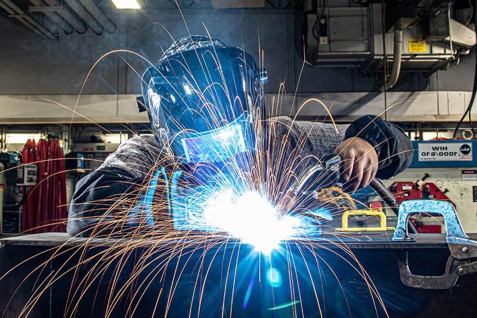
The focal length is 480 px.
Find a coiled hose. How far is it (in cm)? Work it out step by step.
Position in the image: (388, 199)
Opposite edges: (372, 179), (415, 232)
Size in the image = √((415 - 372)² + (232 - 179)²) = 68 px
Real size ≈ 15.5 cm
Depth = focal length × real size / size in the image = 480 × 15.5 / 68 = 109.4 cm
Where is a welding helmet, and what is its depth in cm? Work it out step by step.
Position in the image: (204, 99)
Opposite edges: (192, 35), (214, 160)
Size in the image = √((214 - 192)² + (160 - 35)²) = 127 px
Real size ≈ 30.5 cm
Depth = focal length × real size / size in the image = 480 × 30.5 / 127 = 115.3 cm
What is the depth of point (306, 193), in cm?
87.7
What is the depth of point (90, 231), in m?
1.036
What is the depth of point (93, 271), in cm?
79.1
